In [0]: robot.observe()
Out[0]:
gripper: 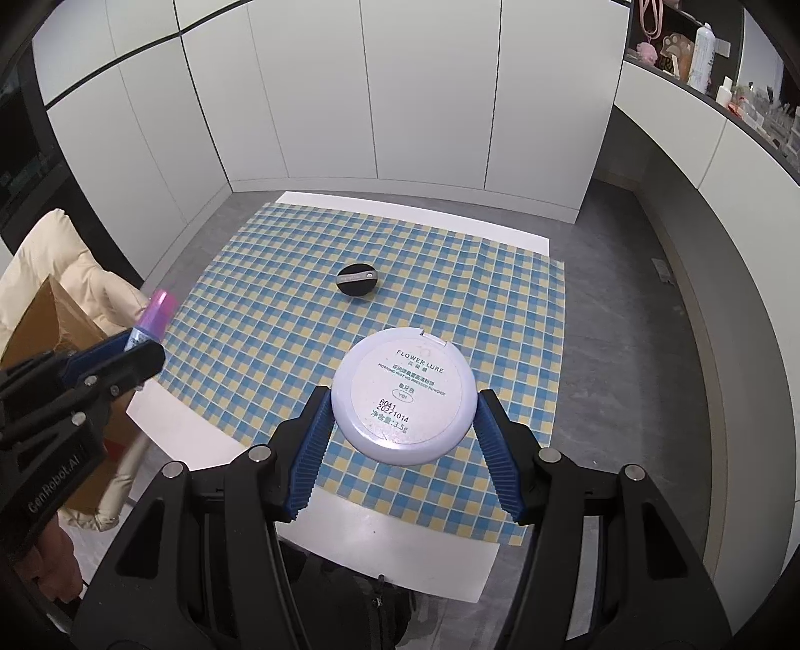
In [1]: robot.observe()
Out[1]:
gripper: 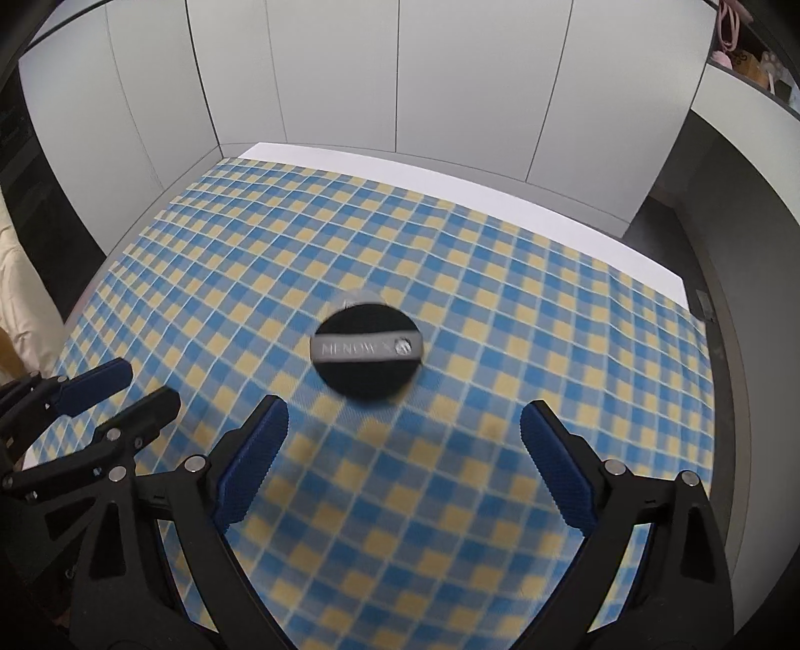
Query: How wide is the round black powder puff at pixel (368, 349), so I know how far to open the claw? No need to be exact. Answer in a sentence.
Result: I'd put it at 5 cm.
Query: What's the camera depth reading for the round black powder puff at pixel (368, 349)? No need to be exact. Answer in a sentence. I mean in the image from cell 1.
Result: The depth is 15 cm.
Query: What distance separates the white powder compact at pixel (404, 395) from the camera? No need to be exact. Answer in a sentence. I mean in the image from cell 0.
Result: I'd estimate 11 cm.
